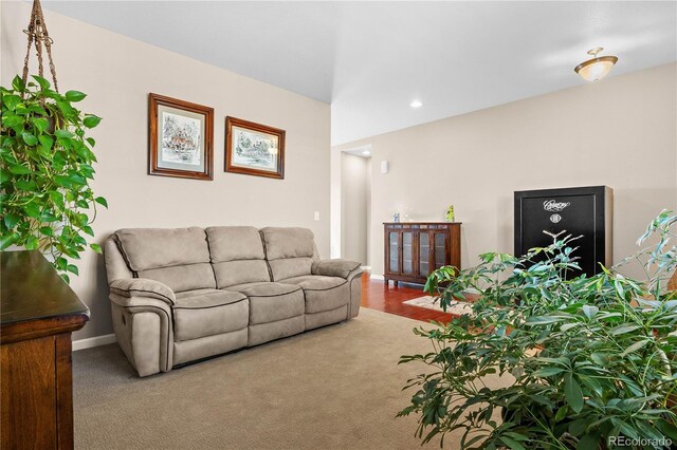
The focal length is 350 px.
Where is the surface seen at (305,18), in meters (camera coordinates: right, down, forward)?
(-0.27, -1.67, 2.79)

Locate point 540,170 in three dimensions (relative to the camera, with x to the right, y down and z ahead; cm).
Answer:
(258, -70, 444)

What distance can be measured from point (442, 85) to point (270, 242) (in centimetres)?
272

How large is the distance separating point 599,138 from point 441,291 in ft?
13.7

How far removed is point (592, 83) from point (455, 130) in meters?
1.73

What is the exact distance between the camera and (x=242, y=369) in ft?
7.75

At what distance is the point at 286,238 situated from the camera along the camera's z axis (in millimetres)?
3777

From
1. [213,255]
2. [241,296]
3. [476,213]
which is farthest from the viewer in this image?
[476,213]

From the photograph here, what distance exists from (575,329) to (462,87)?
4177mm

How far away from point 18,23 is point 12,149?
3.98ft

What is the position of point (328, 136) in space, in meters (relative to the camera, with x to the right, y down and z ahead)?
(-0.14, -1.20, 4.73)

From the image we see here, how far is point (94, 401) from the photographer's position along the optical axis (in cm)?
190

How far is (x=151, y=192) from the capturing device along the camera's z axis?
10.4 feet

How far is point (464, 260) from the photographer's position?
5.14 meters

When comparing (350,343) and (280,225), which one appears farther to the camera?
(280,225)

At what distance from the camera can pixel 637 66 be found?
11.8ft

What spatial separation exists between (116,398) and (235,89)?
3.06m

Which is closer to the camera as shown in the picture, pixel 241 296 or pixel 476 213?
pixel 241 296

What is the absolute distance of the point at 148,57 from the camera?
10.3 ft

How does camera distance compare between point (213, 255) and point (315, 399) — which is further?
point (213, 255)

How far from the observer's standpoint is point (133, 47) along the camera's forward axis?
3.06 m

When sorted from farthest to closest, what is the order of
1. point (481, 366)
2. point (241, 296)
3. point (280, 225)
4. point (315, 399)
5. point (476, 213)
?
point (476, 213) > point (280, 225) > point (241, 296) > point (315, 399) > point (481, 366)

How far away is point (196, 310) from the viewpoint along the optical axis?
7.75 ft
